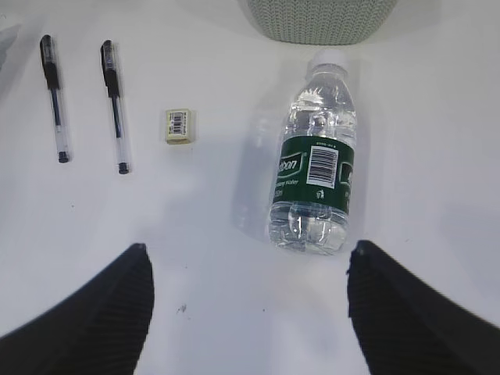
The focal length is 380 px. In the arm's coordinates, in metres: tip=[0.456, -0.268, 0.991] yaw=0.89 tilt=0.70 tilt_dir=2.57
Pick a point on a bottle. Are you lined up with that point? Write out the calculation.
Bottle: pixel (309, 210)
Spot straight below the gripper: (266, 267)
Offset right in the picture ≈ 0.033 m
Offset up in the picture ≈ 0.038 m
Picture right, in the arm's axes = (cos(yaw), sin(yaw)) = (cos(0.89), sin(0.89)) = (0.629, 0.777)
Picture up, in the arm's axes = (-sin(yaw), cos(yaw)) = (-0.777, 0.629)
Move = offset right × picture right + offset up × picture up = 0.033 × (0.629, 0.777) + 0.038 × (-0.777, 0.629) = (-0.009, 0.050) m
Target = tip + move = (0.456, -0.268) + (-0.009, 0.050) = (0.447, -0.218) m
Distance to move = √((-0.009)² + 0.050²) = 0.051 m
Lined up (within 0.02 m)? 0.051 ≥ 0.02, so no
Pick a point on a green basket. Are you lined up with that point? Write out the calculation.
Green basket: pixel (326, 23)
Spot straight below the gripper: (266, 267)
Offset right in the picture ≈ 0.059 m
Offset up in the picture ≈ 0.213 m
Picture right, in the arm's axes = (cos(yaw), sin(yaw)) = (cos(0.89), sin(0.89)) = (0.629, 0.777)
Picture up, in the arm's axes = (-sin(yaw), cos(yaw)) = (-0.777, 0.629)
Move = offset right × picture right + offset up × picture up = 0.059 × (0.629, 0.777) + 0.213 × (-0.777, 0.629) = (-0.128, 0.180) m
Target = tip + move = (0.456, -0.268) + (-0.128, 0.180) = (0.328, -0.088) m
Distance to move = √((-0.128)² + 0.180²) = 0.221 m
Lined up (within 0.02 m)? 0.221 ≥ 0.02, so no
